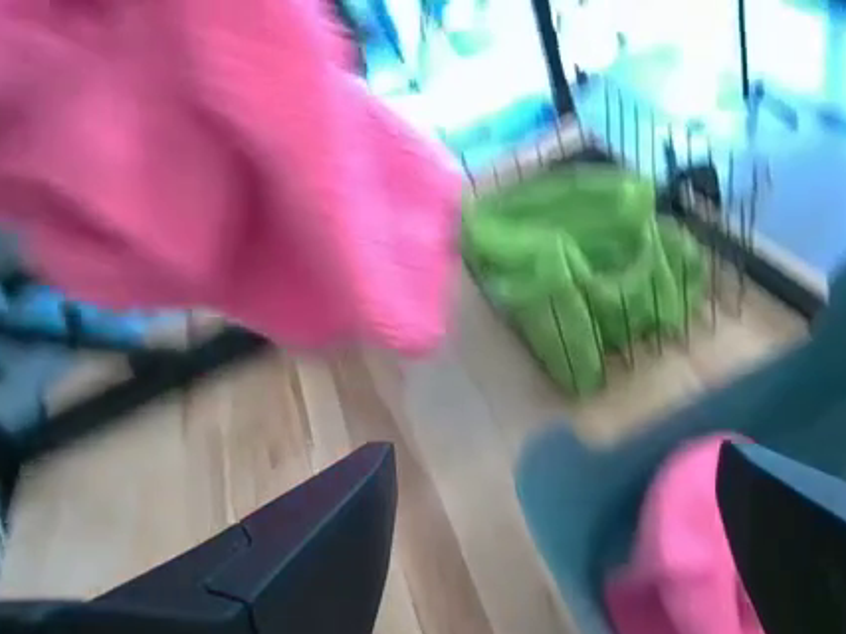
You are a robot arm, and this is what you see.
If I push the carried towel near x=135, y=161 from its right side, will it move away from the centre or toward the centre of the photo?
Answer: away from the centre
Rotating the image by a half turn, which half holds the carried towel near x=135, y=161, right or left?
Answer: right
